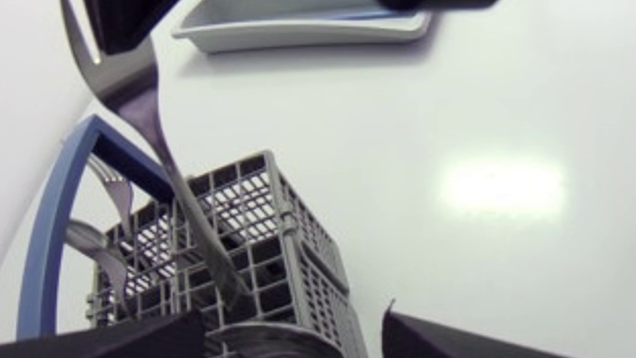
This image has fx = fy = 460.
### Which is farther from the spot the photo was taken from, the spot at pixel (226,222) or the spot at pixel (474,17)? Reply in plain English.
The spot at pixel (474,17) sits farther back.

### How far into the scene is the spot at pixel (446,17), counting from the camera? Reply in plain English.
Somewhere near 18.8 inches.

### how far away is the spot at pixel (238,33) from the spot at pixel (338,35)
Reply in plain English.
5.3 inches or so.

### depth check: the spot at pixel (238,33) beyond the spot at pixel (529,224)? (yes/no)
Yes.

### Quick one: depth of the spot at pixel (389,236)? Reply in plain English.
I'd estimate 14.0 inches.

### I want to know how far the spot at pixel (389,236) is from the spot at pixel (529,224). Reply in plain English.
It's about 4.3 inches.

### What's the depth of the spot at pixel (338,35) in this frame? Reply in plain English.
About 19.6 inches.

